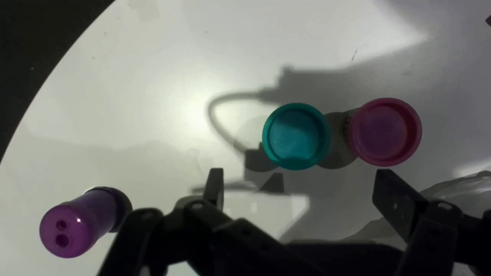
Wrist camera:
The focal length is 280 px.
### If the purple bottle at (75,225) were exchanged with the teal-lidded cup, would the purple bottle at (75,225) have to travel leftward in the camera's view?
no

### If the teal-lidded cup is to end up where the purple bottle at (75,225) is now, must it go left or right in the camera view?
left

